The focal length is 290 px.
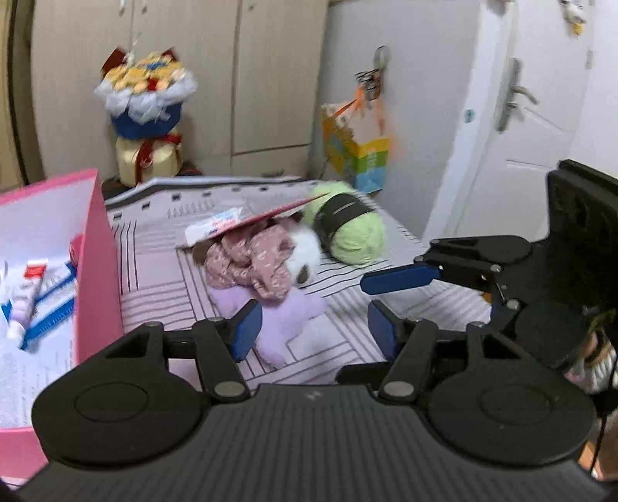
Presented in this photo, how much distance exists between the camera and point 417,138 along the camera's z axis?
0.701 metres

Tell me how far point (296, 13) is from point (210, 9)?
31.4cm

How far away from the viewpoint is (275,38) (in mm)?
830

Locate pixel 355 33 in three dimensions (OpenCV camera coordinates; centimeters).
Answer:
(15.0, -71.3, 81.3)

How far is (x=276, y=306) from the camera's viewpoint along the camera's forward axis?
238 millimetres

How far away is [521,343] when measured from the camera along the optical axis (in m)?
0.101

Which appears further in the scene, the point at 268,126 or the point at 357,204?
the point at 268,126

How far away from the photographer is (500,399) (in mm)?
47

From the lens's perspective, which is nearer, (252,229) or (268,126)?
(252,229)

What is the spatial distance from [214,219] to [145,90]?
43.8cm

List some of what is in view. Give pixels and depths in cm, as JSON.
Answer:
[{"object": "bouquet", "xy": [143, 100], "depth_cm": 51.2}, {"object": "white plush", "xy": [307, 251], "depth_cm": 29.0}, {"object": "open pink box", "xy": [97, 247], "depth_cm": 20.4}, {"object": "white door", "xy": [522, 116], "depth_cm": 64.4}, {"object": "pink floral cloth", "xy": [251, 259], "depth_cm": 21.9}, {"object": "green yarn ball", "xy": [352, 228], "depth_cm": 32.9}]

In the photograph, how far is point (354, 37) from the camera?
2.694 feet

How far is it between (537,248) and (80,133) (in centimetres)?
106.3

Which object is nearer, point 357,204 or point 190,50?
point 357,204

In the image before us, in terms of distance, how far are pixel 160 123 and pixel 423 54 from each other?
0.696 metres

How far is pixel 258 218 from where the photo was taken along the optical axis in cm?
23.0

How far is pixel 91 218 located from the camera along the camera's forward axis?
7.84 inches

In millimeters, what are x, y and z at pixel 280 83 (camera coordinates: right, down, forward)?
(-116, -566, 950)
